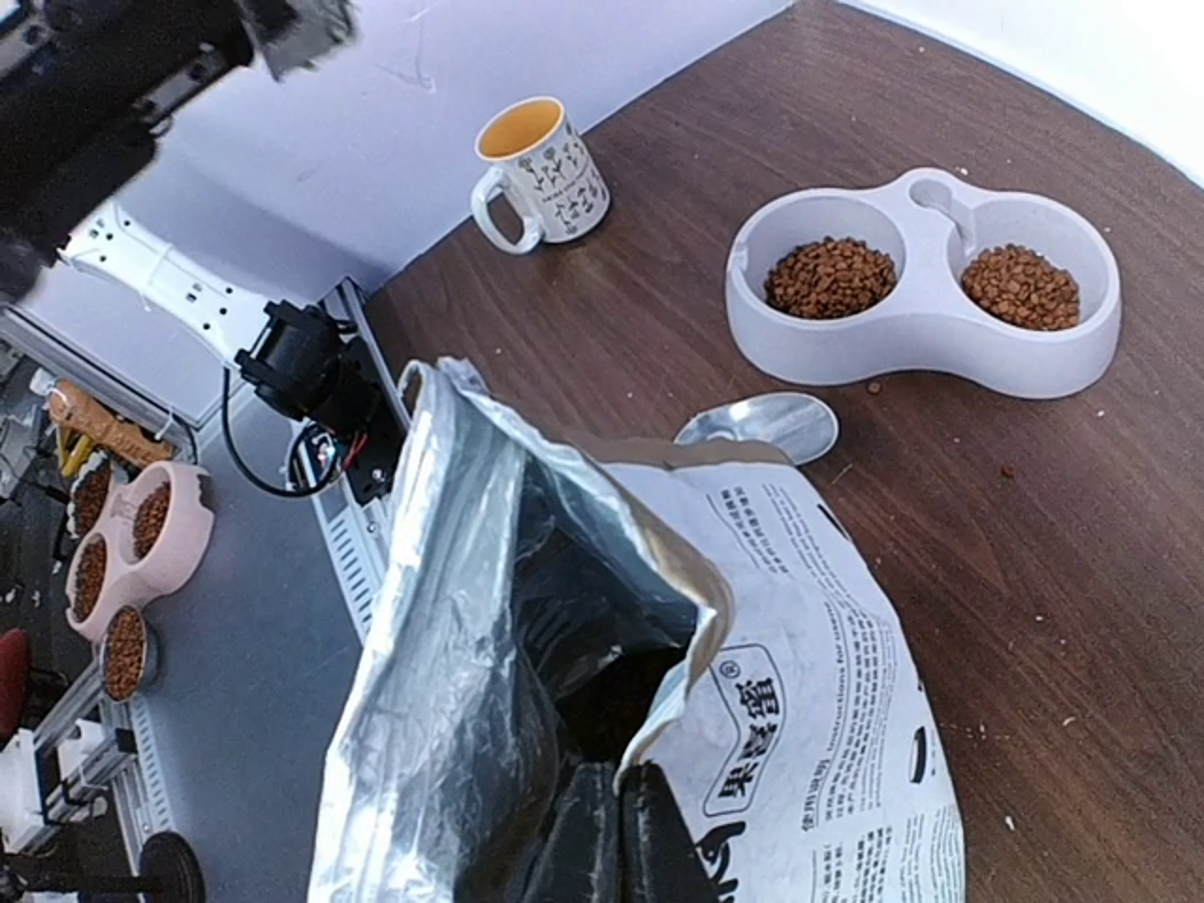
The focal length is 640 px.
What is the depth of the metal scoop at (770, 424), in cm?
42.5
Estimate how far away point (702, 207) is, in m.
0.553
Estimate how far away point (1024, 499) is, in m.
0.351
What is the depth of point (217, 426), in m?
0.689
